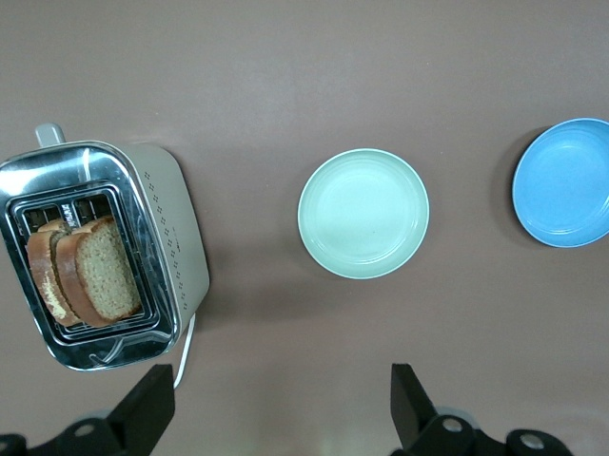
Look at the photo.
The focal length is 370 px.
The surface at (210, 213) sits 22.3 in from the camera.
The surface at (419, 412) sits 4.5 in from the camera.
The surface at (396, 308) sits 24.2 in from the camera.
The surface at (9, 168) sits 14.3 in from the camera.
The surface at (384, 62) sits 21.0 in from the camera.
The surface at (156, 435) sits 5.2 in from the camera.
